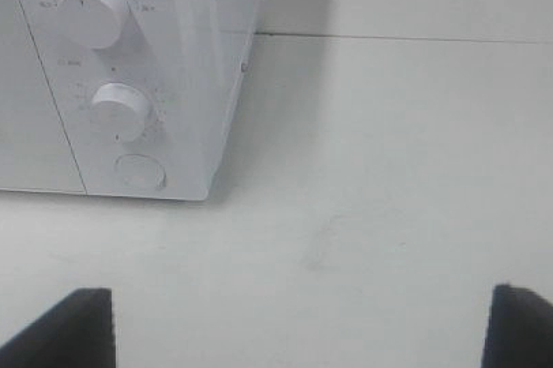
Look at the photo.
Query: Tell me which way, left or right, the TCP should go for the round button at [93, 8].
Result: That's left.
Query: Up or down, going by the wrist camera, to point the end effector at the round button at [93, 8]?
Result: Up, as the camera sees it.
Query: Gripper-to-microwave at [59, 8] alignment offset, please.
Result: Go 4.9 in left and 0.6 in up.
